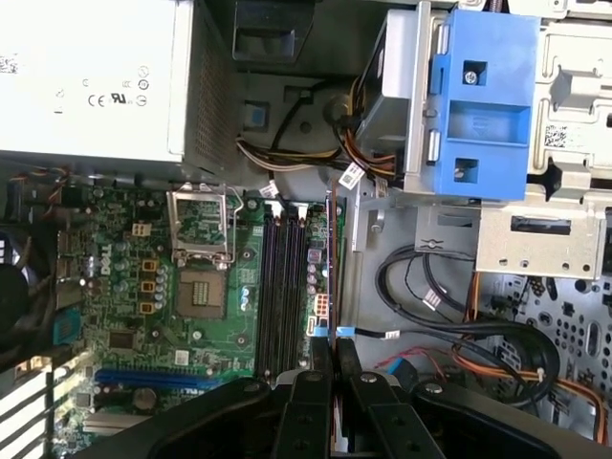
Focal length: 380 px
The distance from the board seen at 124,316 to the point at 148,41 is 237mm.
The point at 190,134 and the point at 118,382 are 253mm apart.
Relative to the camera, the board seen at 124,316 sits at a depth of 327mm.
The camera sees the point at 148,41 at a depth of 177mm.
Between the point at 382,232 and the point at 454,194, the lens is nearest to the point at 454,194.
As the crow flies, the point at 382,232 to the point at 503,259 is 159mm.
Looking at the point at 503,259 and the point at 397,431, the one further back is the point at 503,259.
